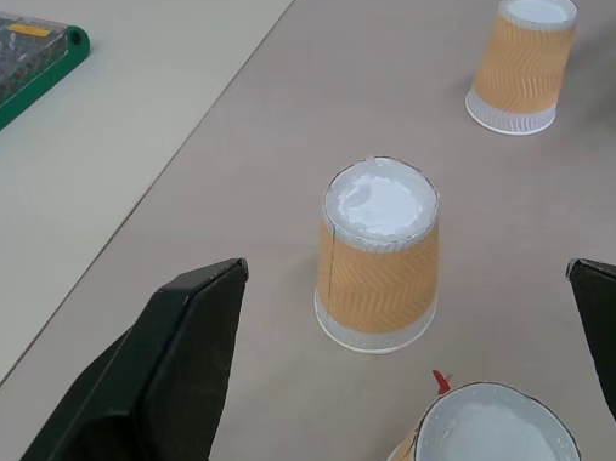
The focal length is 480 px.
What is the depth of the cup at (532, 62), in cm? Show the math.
Real span ≈ 5.8 cm
Opposite edges: (485, 52), (564, 70)
Apparent span = √((564 - 485)² + (70 - 52)²) = 81 px
Distance from the camera = focal length × real span / apparent span = 480 × 5.8 / 81 = 34.4 cm
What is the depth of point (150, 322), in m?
0.07
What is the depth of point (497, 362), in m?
0.25
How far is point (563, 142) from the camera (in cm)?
36.2
